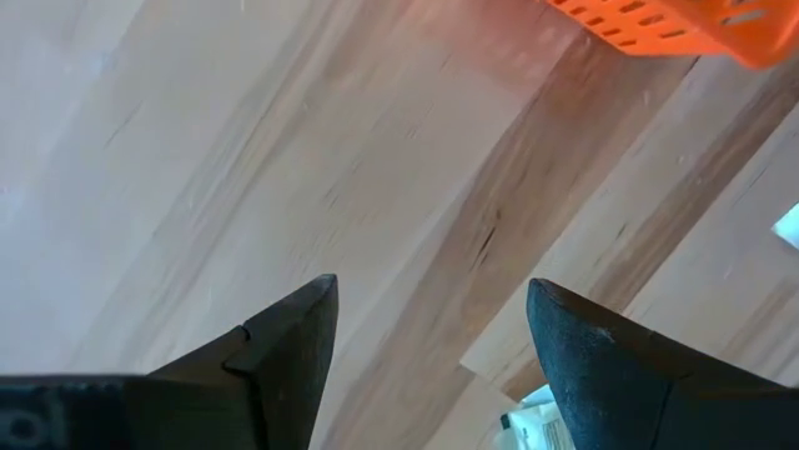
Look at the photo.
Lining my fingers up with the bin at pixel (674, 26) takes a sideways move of 2.5 inches right.
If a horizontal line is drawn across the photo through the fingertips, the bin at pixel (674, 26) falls above it.
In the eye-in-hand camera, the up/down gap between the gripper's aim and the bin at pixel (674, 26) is 2.7 inches up.
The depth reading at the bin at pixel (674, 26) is 4.2 inches.
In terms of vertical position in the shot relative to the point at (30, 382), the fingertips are further up.
